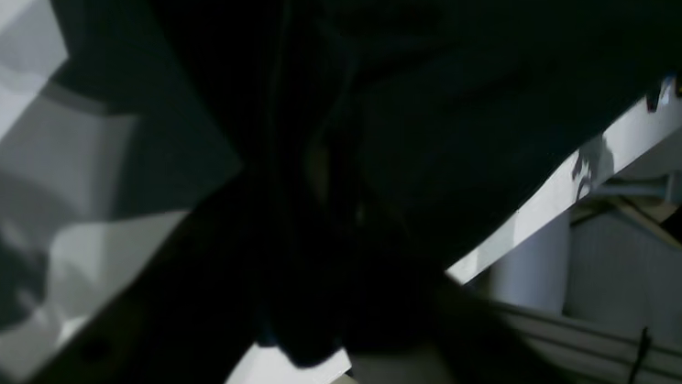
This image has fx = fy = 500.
> Camera distance of the spot at (172, 208), in cm?
19.5cm
> What is the direct line distance between the spot at (202, 148) and the spot at (172, 208), in cm?
2.7cm
> For this image, determine the depth of the spot at (62, 70). (in cm)
15.6cm
> Which of these is closer to the viewer: the spot at (167, 94) or the spot at (15, 12)?
The spot at (15, 12)
> What's the depth to the spot at (35, 69), in cm?
15.0cm
> So how far away from us is the spot at (202, 148) in this picture, in cm?
20.1cm
> Find the distance between the spot at (82, 294) and the camera. (in cm)
17.3cm
